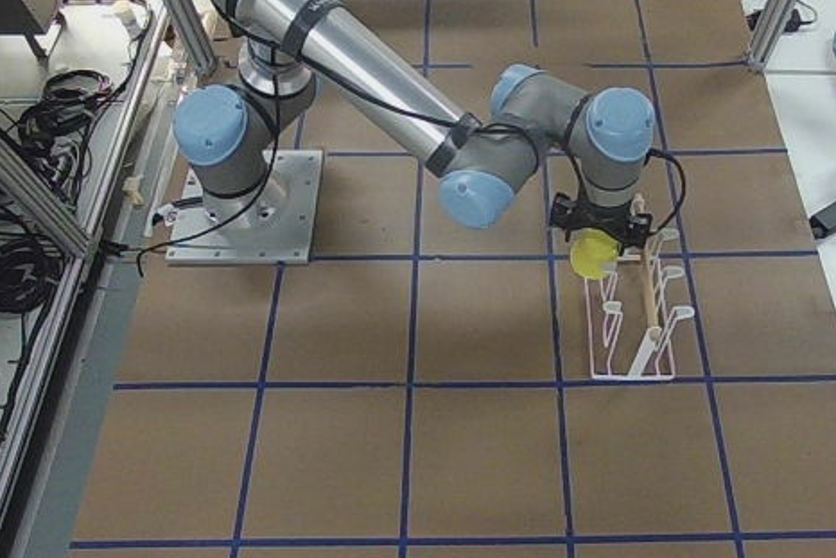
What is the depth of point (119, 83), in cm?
231.0
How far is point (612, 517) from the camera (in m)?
0.959
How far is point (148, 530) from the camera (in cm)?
95.5
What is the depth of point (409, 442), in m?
1.018
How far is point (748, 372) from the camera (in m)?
1.065
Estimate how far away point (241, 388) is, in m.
1.060
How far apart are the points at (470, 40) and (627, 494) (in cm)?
100.5
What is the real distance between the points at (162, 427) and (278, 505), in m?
0.229
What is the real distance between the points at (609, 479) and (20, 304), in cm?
175.7
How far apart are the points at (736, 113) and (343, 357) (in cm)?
91.9
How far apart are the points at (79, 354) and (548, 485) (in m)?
1.628
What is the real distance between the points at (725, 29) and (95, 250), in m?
1.855
